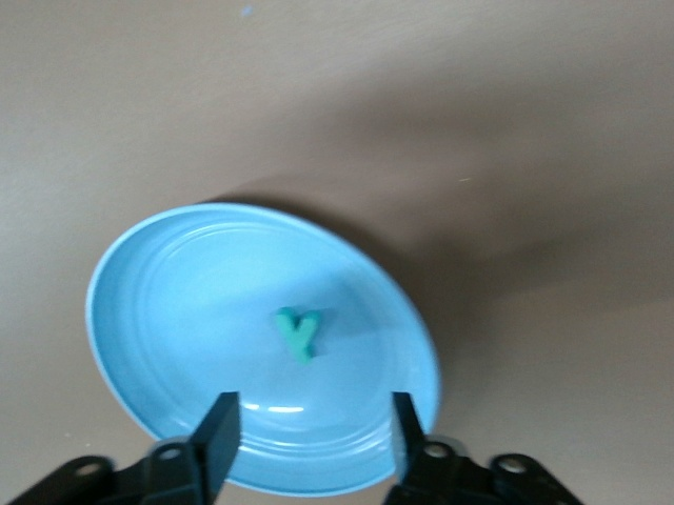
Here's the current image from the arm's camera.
(1) The gripper should point straight at the blue plate @ (149, 317). How far must it move in each in-plane direction?
Solution: left: 0.102 m and up: 0.021 m
(2) If the hand keeps moving straight where it points, how far until the fingertips are level with the blue plate @ (149, 317)?
Solution: ~0.075 m
